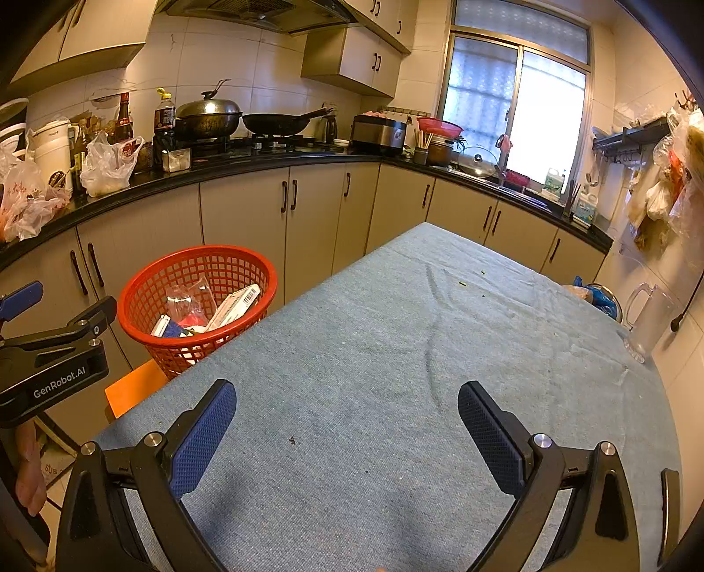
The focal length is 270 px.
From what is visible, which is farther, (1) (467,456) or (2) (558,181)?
(2) (558,181)

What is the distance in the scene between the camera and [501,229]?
1.263 metres

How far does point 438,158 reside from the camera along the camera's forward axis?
1.530 m

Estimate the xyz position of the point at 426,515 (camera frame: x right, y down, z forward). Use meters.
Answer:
(0.052, 0.139, 0.131)

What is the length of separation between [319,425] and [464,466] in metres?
0.116

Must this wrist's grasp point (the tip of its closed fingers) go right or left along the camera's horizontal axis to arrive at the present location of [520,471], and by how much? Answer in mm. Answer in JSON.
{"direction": "right", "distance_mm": 49}

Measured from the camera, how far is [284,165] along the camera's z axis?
0.909 meters

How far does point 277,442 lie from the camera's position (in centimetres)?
16.4

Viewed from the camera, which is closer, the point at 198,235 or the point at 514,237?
the point at 198,235

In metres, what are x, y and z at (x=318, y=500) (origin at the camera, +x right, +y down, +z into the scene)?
(-0.017, 0.122, 0.135)

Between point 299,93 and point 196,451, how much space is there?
6.184 feet

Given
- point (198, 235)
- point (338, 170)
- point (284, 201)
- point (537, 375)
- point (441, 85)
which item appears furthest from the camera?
point (441, 85)

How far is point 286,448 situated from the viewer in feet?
0.528

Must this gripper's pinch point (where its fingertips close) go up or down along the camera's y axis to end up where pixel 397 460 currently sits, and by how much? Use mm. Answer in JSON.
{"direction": "down", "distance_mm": 74}

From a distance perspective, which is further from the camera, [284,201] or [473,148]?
[473,148]

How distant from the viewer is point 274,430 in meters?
0.170

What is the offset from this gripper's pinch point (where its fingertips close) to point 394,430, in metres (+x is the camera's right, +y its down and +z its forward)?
(0.035, 0.059, 0.056)

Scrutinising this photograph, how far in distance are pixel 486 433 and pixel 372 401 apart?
5.27 inches

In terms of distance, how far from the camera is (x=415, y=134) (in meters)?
1.599

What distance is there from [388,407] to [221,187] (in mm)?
820

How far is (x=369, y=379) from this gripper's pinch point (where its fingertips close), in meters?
0.101

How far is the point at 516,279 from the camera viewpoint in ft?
1.471

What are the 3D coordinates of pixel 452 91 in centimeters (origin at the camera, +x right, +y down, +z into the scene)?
(83.6, -167.9, 151.7)

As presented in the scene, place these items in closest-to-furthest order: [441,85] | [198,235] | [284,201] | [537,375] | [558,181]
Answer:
[537,375] < [198,235] < [284,201] < [558,181] < [441,85]

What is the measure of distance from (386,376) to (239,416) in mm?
127

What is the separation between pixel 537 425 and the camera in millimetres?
192

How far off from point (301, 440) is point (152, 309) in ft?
0.957
